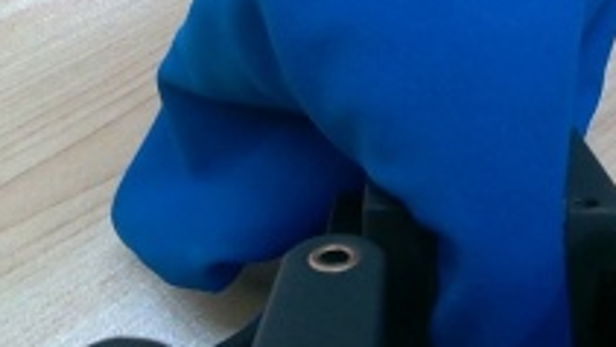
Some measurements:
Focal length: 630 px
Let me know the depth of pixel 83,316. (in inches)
Close to 5.8 inches.
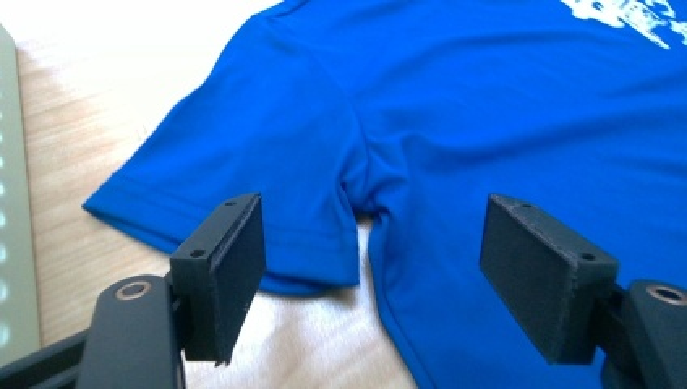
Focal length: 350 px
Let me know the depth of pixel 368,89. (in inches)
Close to 7.4 inches.
